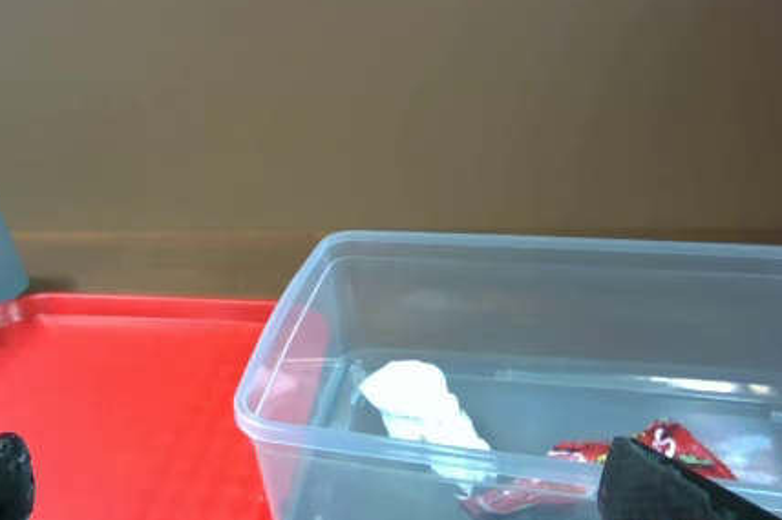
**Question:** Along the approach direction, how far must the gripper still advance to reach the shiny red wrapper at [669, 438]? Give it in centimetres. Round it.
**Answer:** 17 cm.

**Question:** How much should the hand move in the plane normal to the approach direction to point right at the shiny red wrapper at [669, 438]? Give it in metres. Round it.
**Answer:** Move 0.19 m right and 0.15 m down.

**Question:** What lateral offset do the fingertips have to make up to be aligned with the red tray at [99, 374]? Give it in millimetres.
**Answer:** About 159 mm left, I think.

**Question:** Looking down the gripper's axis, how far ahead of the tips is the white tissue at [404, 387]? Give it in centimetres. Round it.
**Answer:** Around 20 cm forward.

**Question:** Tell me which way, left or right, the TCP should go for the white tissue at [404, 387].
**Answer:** Looks like right.

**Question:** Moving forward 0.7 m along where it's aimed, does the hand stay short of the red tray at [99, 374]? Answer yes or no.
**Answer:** no

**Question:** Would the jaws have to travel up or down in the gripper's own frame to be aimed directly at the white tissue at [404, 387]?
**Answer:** You'd move down.

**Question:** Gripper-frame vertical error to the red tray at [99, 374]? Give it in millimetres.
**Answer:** Shift 192 mm down.

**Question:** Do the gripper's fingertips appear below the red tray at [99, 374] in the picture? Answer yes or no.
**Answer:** Yes.

